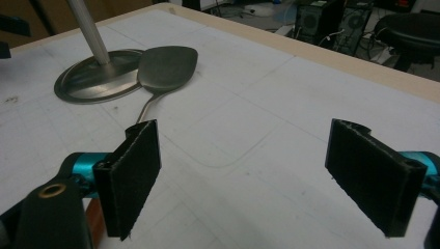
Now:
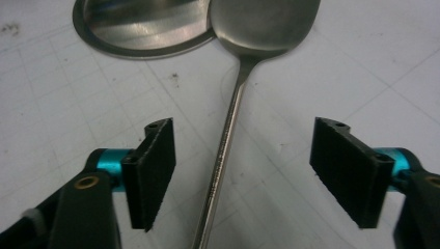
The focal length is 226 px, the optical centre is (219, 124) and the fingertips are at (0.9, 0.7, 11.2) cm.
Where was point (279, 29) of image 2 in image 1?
[177, 76]
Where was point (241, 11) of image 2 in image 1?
[155, 71]
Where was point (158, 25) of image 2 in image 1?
[108, 85]
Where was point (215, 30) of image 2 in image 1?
[140, 82]
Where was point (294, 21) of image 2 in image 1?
[184, 71]
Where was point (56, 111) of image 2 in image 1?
[40, 135]
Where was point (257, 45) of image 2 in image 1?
[164, 86]
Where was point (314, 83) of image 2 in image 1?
[196, 99]
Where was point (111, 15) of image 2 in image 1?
[80, 84]
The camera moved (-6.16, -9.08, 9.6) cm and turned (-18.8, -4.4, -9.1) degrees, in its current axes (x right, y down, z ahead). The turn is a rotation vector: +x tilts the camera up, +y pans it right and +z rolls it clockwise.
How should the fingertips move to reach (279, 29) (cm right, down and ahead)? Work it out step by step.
In image 1: (177, 76)
Lens distortion: small
Corrected for the turn = (177, 76) rotated by (18.8, 4.4, 9.1) degrees = (206, -15)
Shift in x = 206 − 279 = -73 px
Pixels from centre = 206 − 219 = -13 px
Depth = (focal length × move right − pixels from centre × move ahead) ÷ shift = (226 × (-6.16) − (-13) × 9.6) ÷ (-73) = (-1392.16 − (-124.8)) ÷ (-73) = -1267.36 ÷ (-73) = 17.4 cm
Right of the camera = (x − centre x) × depth ÷ focal length = (279 − 219) × 17.4 ÷ 226 = 4.6 cm
Down from the camera = (y − centre y) × depth ÷ focal length = (29 − 124) × 17.4 ÷ 226 = -7.3 cm
Offset = (right, down, depth) − fingertips = (4.6, -7.3, 17.4) − (0.9, 0.7, 11.2) = (3.7, -8.0, 6.2) cm
Would the fingertips close on that exact spot? no
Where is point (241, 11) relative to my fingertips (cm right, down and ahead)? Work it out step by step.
In image 1: (155, 71)
Lens distortion: small
Corrected for the turn = (155, 71) rotated by (18.8, 4.4, 9.1) degrees = (182, -25)
Shift in x = 182 − 241 = -59 px
Pixels from centre = 182 − 219 = -37 px
Depth = (focal length × move right − pixels from centre × move ahead) ÷ shift = (226 × (-6.16) − (-37) × 9.6) ÷ (-59) = (-1392.16 − (-355.2)) ÷ (-59) = -1036.96 ÷ (-59) = 17.6 cm
Right of the camera = (x − centre x) × depth ÷ focal length = (241 − 219) × 17.6 ÷ 226 = 1.7 cm
Down from the camera = (y − centre y) × depth ÷ focal length = (11 − 124) × 17.6 ÷ 226 = -8.8 cm
Offset = (right, down, depth) − fingertips = (1.7, -8.8, 17.6) − (0.9, 0.7, 11.2) = (0.8, -9.5, 6.4) cm
Would the fingertips close on that exact spot? no
